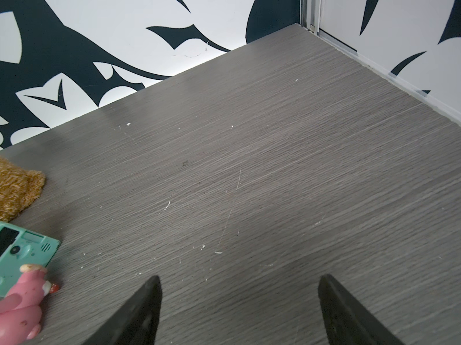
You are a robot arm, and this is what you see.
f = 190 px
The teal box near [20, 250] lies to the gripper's left.
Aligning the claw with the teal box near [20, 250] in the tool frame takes 23.7 cm to the left and 7.6 cm down.
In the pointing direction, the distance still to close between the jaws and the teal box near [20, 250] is 9.3 cm.
